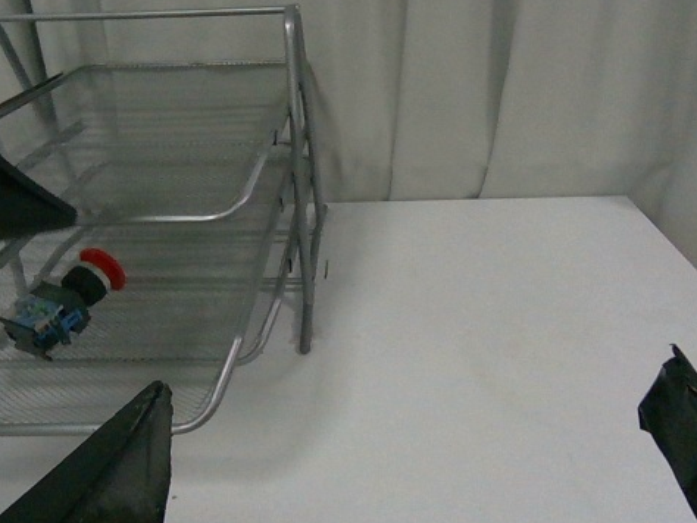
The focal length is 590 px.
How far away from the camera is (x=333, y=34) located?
25.36 inches

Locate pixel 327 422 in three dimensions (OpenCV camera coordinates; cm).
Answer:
(-1.7, 12.4, 45.2)

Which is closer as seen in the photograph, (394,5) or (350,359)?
(350,359)

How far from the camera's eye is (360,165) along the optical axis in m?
0.736

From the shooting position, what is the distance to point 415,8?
623mm

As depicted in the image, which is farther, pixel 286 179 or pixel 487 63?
pixel 487 63

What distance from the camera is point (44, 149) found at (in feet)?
1.730

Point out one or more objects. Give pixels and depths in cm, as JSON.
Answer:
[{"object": "bare table", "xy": [500, 335], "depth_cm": 53.8}]

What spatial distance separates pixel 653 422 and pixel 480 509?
316mm

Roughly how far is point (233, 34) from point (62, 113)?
0.204 m

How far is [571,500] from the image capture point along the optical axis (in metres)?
0.390

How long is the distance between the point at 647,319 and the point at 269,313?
1.168 feet

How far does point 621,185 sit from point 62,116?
2.222ft

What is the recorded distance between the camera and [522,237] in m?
0.686

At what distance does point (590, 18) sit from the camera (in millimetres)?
630

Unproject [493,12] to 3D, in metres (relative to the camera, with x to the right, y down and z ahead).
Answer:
(0.158, -0.272, 0.634)

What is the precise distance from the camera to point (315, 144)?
0.693m

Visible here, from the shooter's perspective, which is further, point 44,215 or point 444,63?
point 444,63
